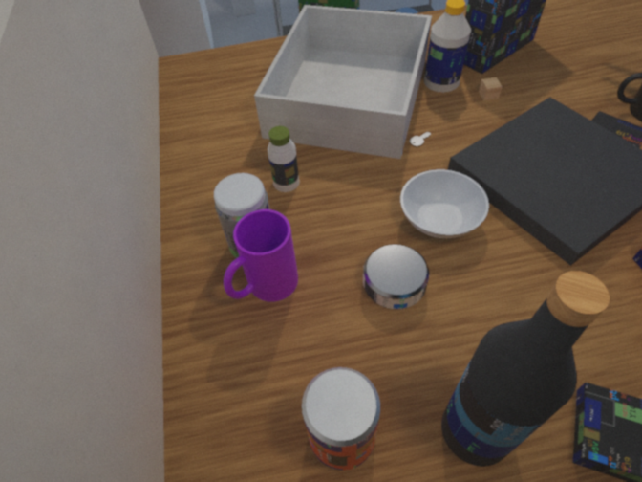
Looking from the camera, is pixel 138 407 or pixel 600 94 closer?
pixel 138 407

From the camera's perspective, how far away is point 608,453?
491 millimetres

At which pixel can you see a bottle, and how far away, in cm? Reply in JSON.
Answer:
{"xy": [447, 49], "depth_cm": 82.2}

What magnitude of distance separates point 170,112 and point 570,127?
696 mm

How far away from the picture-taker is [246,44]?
1.020 meters

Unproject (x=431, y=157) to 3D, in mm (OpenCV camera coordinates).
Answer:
(181, -137, 792)

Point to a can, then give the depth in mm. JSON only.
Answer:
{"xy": [341, 417], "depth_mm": 442}

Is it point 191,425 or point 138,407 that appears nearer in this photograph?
point 138,407

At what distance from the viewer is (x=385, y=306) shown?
2.047 ft

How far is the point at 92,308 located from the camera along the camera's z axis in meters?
0.418

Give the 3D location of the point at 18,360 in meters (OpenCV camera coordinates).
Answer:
(-0.188, 0.074, 0.293)

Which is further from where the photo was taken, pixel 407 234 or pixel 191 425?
pixel 407 234

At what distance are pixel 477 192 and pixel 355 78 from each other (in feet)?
1.202

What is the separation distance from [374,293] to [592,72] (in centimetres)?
64.8

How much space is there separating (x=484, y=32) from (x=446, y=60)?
95 millimetres

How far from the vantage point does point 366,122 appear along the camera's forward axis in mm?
752

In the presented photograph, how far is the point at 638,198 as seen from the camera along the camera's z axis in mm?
682

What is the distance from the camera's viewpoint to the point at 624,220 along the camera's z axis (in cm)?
67.3

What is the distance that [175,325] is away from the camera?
0.629 m
